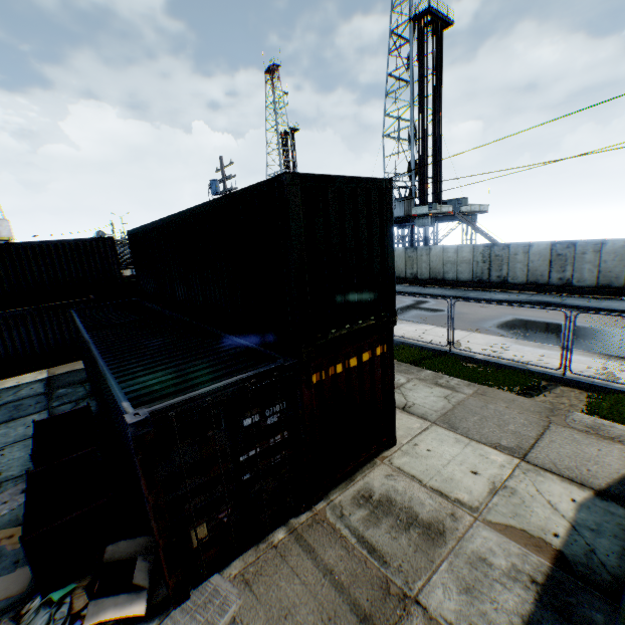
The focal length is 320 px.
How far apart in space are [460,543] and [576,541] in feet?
5.83

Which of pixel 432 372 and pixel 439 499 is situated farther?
pixel 432 372

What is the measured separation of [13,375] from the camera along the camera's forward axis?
1455 cm

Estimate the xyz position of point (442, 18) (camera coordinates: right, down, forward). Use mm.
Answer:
(12938, -29248, 32465)

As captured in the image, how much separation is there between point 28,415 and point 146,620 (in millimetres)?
9698

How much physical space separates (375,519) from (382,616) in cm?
152

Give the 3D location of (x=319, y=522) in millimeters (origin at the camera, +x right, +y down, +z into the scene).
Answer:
(115, 3815, 5810)

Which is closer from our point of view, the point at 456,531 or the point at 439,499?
the point at 456,531

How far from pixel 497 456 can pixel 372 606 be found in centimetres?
429

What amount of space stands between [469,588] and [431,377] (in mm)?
6997

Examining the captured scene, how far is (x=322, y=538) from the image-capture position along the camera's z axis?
5.49m

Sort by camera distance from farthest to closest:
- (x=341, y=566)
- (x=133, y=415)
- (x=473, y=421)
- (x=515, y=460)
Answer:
(x=473, y=421) > (x=515, y=460) > (x=341, y=566) > (x=133, y=415)

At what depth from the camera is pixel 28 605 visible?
478cm

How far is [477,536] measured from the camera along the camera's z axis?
17.4 feet

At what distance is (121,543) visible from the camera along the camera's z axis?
16.4 ft

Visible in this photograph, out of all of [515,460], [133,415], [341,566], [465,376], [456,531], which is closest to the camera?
[133,415]

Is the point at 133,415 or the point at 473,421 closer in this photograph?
the point at 133,415

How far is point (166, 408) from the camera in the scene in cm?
425

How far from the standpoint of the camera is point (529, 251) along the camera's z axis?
2202 cm

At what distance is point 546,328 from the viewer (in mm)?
15607

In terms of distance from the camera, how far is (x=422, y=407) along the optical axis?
9263 millimetres

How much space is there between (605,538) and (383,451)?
386 cm

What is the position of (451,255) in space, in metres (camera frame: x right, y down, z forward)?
(11.25, -4.57, 26.19)
